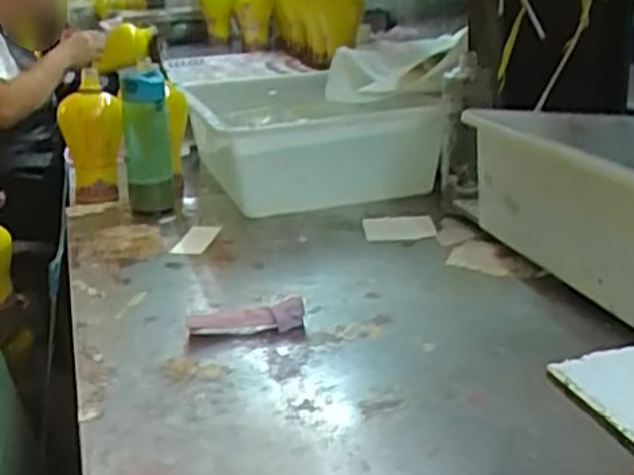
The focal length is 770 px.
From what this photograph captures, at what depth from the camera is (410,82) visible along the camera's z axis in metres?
1.099

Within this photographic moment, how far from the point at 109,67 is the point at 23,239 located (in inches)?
21.15

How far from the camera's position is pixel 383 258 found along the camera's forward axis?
3.192 ft

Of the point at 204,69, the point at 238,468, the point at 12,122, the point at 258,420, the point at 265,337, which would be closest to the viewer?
the point at 238,468

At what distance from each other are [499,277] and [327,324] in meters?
0.248

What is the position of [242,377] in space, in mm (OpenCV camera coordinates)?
(-71, 133, 725)

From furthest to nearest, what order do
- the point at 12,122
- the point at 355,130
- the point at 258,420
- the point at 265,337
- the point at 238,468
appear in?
the point at 12,122 → the point at 355,130 → the point at 265,337 → the point at 258,420 → the point at 238,468

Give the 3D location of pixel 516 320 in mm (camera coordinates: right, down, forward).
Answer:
(207, 86, 802)

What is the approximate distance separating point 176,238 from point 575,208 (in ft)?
1.615

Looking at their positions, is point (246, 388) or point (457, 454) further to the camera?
point (246, 388)

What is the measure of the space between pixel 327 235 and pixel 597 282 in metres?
0.356

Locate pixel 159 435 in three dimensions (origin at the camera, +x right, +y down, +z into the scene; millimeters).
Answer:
(-131, 164, 631)

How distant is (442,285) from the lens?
0.920 metres

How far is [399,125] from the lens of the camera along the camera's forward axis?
1012mm

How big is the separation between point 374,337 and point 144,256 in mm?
338

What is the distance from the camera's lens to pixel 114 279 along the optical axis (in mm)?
907

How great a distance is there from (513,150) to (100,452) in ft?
1.716

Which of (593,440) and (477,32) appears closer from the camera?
(593,440)

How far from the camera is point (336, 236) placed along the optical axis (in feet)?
3.372

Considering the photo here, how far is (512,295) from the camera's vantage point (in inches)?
34.35

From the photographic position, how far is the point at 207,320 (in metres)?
0.779

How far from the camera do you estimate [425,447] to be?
2.032ft
